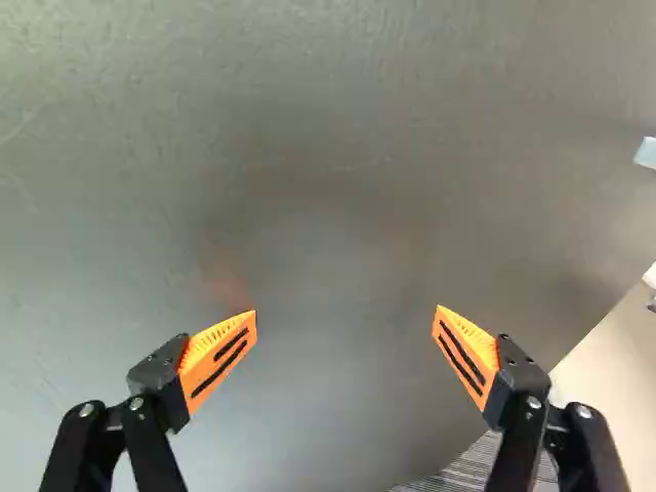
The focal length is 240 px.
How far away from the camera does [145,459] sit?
83 mm

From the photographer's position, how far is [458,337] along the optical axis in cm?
14.6

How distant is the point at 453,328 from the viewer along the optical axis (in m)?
0.153

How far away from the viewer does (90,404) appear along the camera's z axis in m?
0.100

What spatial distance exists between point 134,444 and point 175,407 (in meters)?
0.020

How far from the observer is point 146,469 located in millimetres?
80

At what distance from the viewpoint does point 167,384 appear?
10.8cm

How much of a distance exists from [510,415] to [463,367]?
1.63 inches

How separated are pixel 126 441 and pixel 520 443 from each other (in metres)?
0.146

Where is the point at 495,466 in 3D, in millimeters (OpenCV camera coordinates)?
(54, 71, 81)

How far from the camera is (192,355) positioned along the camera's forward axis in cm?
12.7

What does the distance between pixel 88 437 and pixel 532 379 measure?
184 mm

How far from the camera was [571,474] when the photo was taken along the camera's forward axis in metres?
0.090

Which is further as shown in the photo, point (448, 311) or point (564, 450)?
point (448, 311)

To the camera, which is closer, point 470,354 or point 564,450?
point 564,450

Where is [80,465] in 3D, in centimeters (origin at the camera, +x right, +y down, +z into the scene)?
(-8.6, 7.0, 7.8)

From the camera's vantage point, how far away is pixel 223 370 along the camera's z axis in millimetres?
153

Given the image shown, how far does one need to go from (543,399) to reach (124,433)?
0.177 m

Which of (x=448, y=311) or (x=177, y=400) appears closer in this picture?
(x=177, y=400)

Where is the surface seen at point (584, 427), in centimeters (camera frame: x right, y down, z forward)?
(9.5, 6.5, 9.0)
